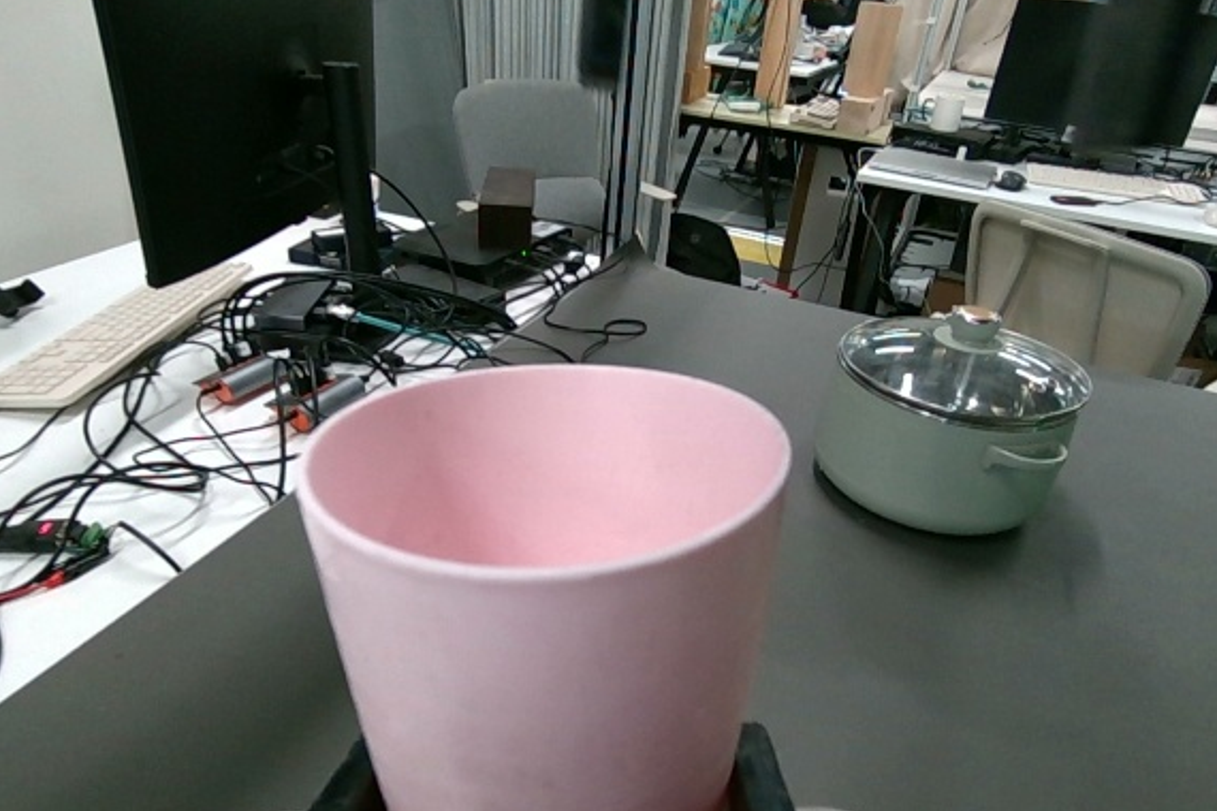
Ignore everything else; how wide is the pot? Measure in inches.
8.5in
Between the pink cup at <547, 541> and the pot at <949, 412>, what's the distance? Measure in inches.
25.6in
